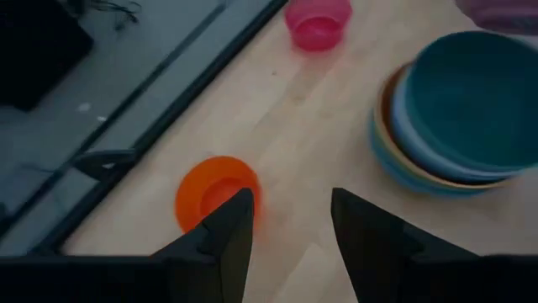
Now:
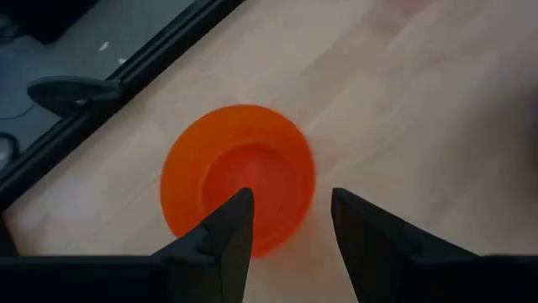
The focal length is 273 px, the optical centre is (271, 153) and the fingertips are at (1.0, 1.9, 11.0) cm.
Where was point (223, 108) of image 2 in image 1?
[207, 161]
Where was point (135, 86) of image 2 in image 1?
[143, 149]
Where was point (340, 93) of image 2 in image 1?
[273, 141]
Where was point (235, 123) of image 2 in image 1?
[215, 168]
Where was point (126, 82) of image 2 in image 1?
[138, 148]
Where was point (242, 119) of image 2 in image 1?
[218, 165]
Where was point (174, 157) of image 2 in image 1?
[180, 193]
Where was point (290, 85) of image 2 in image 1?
[244, 139]
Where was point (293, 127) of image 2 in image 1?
[248, 167]
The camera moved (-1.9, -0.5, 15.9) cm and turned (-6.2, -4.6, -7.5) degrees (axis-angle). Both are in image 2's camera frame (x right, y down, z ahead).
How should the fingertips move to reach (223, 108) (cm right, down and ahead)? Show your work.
Match in image 1: (207, 161)
Lens distortion: small, but there's too little parallax to triangulate reliably
Depth: about 21.1 cm
Right of the camera = (x - centre x) * depth / focal length = (223 - 271) * 21.1 / 273 = -3.7 cm
Down from the camera = (y - centre y) * depth / focal length = (108 - 153) * 21.1 / 273 = -3.5 cm
Offset = (right, down, depth) - fingertips = (-3.7, -3.5, 21.1) - (1.0, 1.9, 11.0) = (-4.7, -5.4, 10.1) cm
Between the fingers? no
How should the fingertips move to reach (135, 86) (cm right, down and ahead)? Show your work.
Match in image 1: (143, 149)
Lens distortion: small
Corrected for the turn = (143, 149) rotated by (6.2, 4.6, 7.5) degrees = (171, 105)
Shift in x = 171 - 135 = 36 px
Pixels from centre = 171 - 271 = -100 px
Depth = (focal length * move right - pixels from centre * move ahead) / shift = (273 * (-1.9) - (-100) * 15.9) / 36 = (-518.7 - (-1590)) / 36 = 1071.3 / 36 = 29.8 cm
Right of the camera: about -15.0 cm
Down from the camera: about -7.4 cm
Offset = (right, down, depth) - fingertips = (-15.0, -7.4, 29.8) - (1.0, 1.9, 11.0) = (-16.0, -9.3, 18.8) cm
Between the fingers? no
